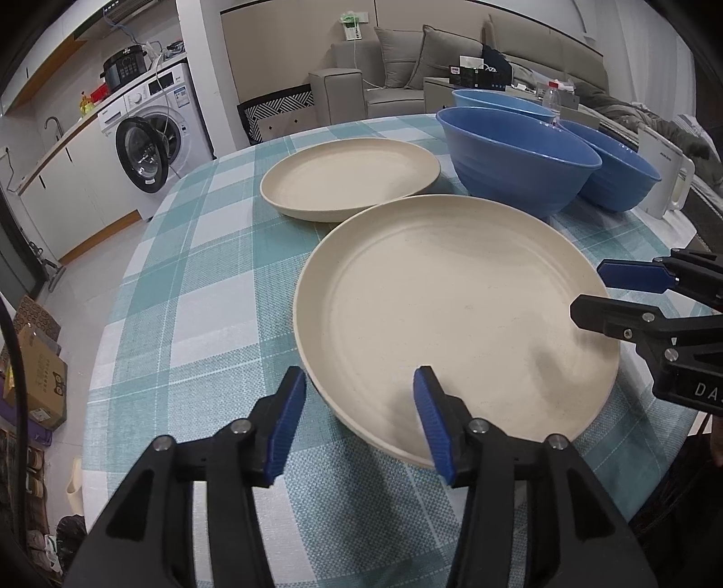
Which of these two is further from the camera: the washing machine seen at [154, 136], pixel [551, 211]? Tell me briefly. The washing machine seen at [154, 136] is deeper.
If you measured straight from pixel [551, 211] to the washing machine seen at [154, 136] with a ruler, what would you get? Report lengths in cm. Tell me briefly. About 150.0 cm, straight-line.
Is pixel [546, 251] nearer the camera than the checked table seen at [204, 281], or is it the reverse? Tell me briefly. Pixel [546, 251] is closer.
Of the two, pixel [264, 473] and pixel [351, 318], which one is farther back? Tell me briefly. The farther one is pixel [351, 318].
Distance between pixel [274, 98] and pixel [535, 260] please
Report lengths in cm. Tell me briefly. approx 205.2 cm
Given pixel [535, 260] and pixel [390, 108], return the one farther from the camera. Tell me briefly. Pixel [390, 108] is the more distant one.
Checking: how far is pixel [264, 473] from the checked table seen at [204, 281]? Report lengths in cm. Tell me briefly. roughly 20.8 cm
